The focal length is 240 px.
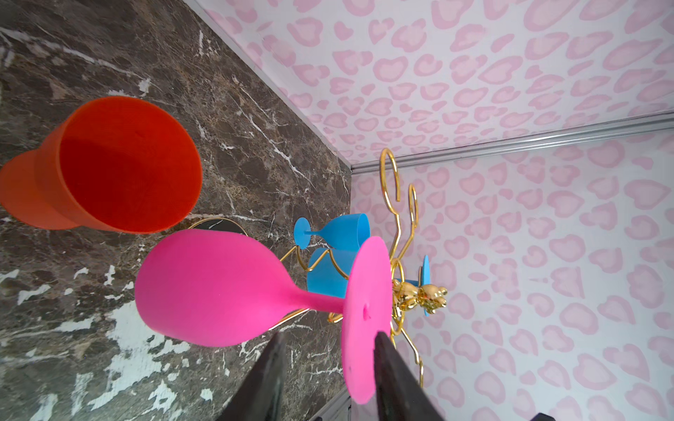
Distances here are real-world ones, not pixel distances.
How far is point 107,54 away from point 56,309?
0.877 ft

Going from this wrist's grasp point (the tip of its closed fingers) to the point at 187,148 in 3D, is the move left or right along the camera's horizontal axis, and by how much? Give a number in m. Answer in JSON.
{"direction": "left", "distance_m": 0.110}

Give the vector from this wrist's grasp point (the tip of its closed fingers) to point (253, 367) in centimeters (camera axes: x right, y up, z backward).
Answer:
(-2.2, 0.5, 2.0)

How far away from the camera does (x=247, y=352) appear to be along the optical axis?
0.432 m

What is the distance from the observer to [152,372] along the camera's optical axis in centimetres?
30.0

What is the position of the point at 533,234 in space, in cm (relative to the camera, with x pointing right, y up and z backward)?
(59.6, -6.4, -68.1)

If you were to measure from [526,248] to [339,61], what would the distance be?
70.5 cm

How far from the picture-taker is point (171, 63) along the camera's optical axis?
0.341 m

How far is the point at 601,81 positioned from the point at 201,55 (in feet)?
2.683

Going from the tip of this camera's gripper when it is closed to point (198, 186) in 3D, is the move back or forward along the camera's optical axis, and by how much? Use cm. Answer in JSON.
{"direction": "forward", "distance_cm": 8.9}

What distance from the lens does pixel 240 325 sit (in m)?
0.155

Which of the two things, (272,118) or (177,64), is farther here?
(272,118)

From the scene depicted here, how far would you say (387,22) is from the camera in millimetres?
423

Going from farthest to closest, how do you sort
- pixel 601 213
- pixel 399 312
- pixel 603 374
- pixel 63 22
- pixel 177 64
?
pixel 601 213 > pixel 603 374 > pixel 177 64 > pixel 63 22 > pixel 399 312

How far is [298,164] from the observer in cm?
60.6

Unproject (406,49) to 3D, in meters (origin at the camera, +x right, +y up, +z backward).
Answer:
(0.157, 0.300, -0.471)

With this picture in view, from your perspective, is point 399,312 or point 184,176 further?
point 399,312

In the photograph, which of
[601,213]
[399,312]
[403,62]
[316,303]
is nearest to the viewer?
[316,303]

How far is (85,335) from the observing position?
24.8 centimetres

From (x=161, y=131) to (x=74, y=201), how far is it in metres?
0.075

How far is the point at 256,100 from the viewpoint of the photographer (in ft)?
1.595

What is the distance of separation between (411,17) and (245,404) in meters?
0.532

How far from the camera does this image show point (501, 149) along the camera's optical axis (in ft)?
2.426

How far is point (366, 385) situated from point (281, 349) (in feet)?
0.199

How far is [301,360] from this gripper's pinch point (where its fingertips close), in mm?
566

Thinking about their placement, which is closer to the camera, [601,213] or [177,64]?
[177,64]

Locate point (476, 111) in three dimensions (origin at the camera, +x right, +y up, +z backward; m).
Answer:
(0.396, 0.247, -0.628)
